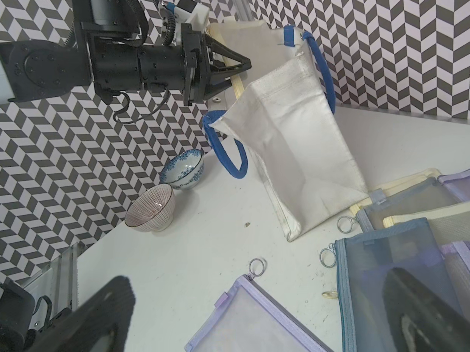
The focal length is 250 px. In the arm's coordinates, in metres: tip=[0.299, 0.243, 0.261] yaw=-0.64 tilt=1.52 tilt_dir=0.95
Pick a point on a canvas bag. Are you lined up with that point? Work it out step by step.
Canvas bag: pixel (293, 141)
Spot straight below the gripper: below the picture
Gap right in the picture ≈ 0.034 m
Gap up in the picture ≈ 0.250 m
Picture right, in the arm's axes = (cos(yaw), sin(yaw)) = (cos(-0.64), sin(-0.64)) = (0.802, -0.597)
Picture up, in the arm's axes = (-sin(yaw), cos(yaw)) = (0.597, 0.802)
Move = gap right × picture right + gap up × picture up = 0.034 × (0.802, -0.597) + 0.250 × (0.597, 0.802) = (0.177, 0.180) m
Target = tip + move = (0.299, 0.243) + (0.177, 0.180) = (0.476, 0.423) m
Distance to move = √(0.177² + 0.180²) = 0.252 m
Lined up (within 0.02 m)? 0.252 ≥ 0.02, so no
